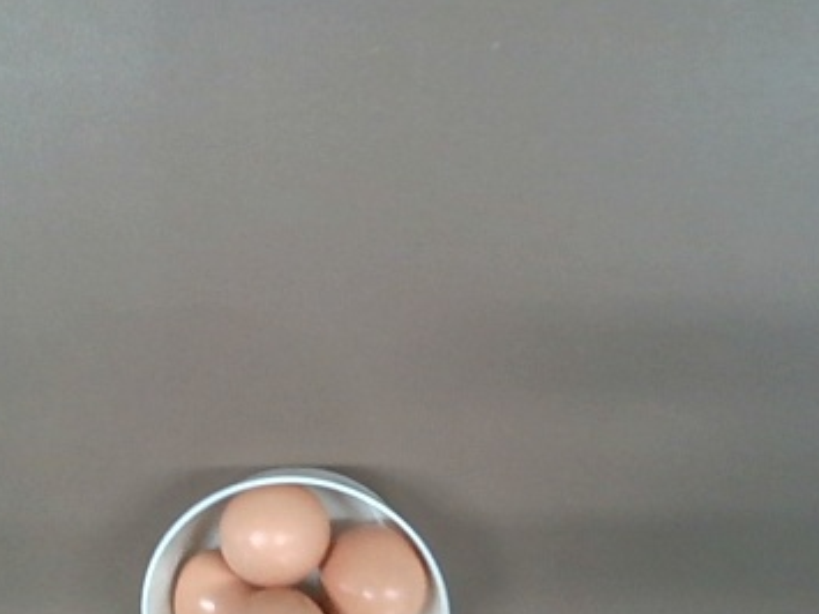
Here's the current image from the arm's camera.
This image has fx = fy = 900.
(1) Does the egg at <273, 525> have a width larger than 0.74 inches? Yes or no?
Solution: yes
